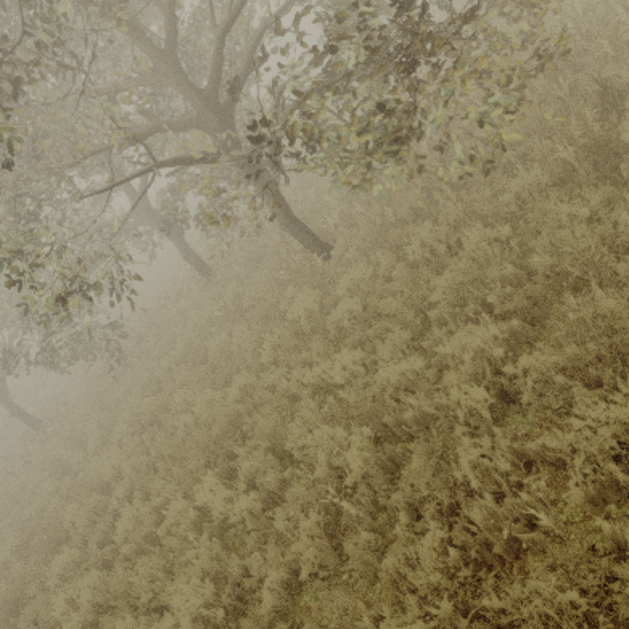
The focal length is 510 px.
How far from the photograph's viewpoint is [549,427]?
4.45 metres

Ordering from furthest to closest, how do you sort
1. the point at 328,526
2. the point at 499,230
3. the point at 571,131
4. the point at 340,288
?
the point at 340,288, the point at 499,230, the point at 571,131, the point at 328,526

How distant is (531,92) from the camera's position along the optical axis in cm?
788

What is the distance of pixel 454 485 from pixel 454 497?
8.4 inches

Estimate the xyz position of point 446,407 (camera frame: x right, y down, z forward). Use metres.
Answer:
(1.16, 0.84, 4.81)

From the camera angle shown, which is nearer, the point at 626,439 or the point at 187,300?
the point at 626,439

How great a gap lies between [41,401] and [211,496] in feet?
71.0

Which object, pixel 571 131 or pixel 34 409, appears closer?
pixel 571 131

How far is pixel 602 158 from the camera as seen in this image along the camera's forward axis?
6126 millimetres

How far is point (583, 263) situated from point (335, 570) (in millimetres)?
3773

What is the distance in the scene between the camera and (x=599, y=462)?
3.59m

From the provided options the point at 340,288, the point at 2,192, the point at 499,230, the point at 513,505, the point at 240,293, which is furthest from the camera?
the point at 240,293

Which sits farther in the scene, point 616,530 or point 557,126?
point 557,126

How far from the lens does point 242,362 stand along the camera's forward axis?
8.88 m

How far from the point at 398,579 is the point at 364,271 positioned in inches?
177

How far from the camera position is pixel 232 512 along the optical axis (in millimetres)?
6178

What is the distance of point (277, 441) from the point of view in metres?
6.69

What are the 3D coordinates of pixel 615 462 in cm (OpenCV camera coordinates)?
(193, 96, 359)

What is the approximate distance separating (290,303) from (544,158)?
4.52 metres

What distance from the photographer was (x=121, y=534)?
758 cm

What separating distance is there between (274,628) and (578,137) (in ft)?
19.3

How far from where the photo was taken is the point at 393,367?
5510 mm

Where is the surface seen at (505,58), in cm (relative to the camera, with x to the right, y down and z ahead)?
(192, -262, 553)
